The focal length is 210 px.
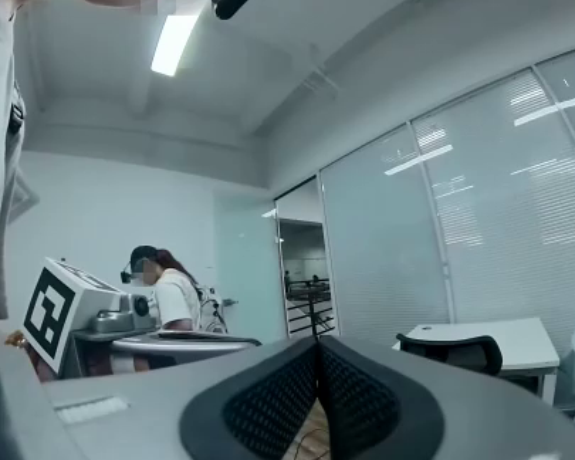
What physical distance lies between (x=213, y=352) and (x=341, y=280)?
2.346 meters

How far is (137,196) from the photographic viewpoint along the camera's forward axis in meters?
2.359

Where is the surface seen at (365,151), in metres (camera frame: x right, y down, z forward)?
(0.820, -0.860, 2.134)

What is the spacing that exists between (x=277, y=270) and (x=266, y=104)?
7.997 feet

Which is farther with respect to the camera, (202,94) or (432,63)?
(202,94)

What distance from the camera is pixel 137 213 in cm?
233.2

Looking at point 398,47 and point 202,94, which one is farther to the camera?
point 202,94

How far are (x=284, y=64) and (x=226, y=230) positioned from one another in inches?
89.00

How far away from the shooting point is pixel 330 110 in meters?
2.516

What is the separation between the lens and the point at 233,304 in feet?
8.961

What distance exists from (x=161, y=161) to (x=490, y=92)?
3595mm

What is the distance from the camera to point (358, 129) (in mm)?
2198

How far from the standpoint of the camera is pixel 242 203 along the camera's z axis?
3.138 metres

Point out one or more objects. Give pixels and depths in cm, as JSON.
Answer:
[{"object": "chair", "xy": [452, 352], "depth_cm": 53.2}]

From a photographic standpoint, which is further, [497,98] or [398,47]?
[398,47]

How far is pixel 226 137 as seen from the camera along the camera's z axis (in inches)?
124.97

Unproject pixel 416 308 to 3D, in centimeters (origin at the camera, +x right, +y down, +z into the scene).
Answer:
(115.3, 72.4, 165.0)

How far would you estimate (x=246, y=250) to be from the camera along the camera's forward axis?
3022mm
